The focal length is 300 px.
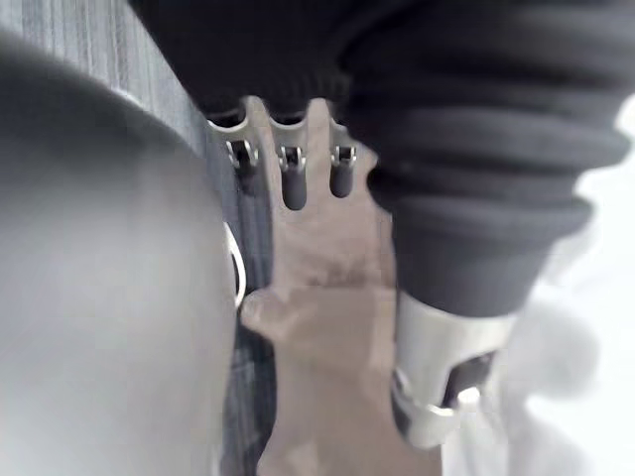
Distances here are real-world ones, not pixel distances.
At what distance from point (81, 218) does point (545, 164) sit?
12.5 cm

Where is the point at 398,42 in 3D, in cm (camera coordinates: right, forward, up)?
(1.2, 5.1, 3.5)

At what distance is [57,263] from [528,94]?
0.560ft

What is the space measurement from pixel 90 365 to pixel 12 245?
79 mm

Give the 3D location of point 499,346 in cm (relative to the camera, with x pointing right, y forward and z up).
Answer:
(4.4, 7.6, -2.5)

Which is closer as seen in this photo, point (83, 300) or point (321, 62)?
point (321, 62)

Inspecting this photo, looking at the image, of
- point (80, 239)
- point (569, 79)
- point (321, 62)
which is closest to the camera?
point (569, 79)

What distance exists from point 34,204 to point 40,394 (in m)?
0.078

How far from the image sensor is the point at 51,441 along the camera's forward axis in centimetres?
11.2

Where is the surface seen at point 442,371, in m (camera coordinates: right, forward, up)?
(0.030, 0.079, -0.033)

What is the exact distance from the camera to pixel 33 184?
86mm

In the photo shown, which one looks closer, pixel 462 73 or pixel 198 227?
pixel 462 73

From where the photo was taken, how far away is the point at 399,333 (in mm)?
87

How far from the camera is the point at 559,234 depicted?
6.1cm

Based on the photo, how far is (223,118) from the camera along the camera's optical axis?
109 millimetres

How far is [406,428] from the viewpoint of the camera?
0.317 feet

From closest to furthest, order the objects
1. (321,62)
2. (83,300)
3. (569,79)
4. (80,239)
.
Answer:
(569,79) < (321,62) < (80,239) < (83,300)

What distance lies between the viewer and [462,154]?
53 mm

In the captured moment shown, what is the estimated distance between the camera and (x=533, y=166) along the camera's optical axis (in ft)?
0.172

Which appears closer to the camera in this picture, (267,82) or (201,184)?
(267,82)

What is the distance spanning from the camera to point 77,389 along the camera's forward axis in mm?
126
